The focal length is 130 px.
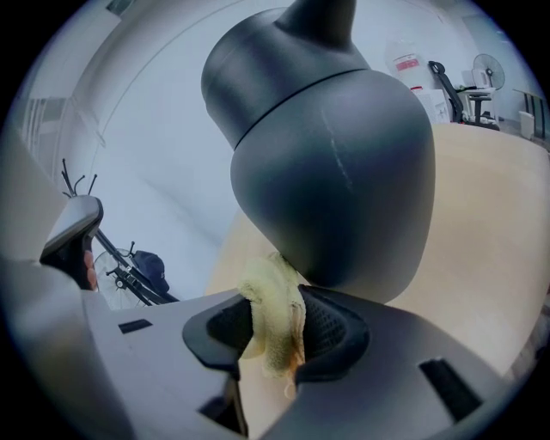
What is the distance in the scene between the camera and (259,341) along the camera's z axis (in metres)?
0.082

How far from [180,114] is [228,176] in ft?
1.855

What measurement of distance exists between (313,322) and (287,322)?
18 millimetres

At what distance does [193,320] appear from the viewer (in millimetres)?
48

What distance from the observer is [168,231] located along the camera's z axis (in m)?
1.024

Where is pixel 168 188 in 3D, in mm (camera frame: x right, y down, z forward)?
(-848, -254, 841)

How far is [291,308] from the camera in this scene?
3.22 inches

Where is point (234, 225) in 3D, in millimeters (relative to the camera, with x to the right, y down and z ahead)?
(-222, 24, 659)

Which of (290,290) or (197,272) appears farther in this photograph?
(197,272)

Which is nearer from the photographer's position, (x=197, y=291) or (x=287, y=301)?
(x=287, y=301)

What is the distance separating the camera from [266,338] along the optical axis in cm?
7.9

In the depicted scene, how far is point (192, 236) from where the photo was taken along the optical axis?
3.542 ft

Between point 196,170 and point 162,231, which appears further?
point 162,231

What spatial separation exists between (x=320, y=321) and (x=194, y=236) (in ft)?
4.208

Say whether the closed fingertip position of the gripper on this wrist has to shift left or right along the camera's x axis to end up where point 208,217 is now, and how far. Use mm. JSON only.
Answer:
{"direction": "left", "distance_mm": 558}

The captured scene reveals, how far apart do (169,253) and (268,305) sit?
5.270 ft

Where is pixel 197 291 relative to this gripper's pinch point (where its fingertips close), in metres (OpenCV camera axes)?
(-1.122, 0.949, 1.447)

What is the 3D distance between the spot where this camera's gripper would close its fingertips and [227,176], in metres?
0.908

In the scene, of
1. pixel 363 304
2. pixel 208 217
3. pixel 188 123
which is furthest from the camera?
pixel 208 217

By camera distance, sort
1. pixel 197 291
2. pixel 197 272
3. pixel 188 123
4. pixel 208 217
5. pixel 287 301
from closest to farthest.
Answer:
pixel 287 301
pixel 188 123
pixel 208 217
pixel 197 272
pixel 197 291

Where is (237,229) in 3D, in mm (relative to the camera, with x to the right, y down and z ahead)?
(-176, 40, 569)

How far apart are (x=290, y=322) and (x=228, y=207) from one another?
39.27 inches

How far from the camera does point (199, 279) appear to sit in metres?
1.404

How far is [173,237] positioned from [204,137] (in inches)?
37.45

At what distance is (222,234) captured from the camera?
109.5cm

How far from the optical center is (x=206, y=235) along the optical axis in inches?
42.85

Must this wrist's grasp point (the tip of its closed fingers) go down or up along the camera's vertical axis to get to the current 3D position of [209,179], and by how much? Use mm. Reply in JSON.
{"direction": "up", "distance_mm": 353}
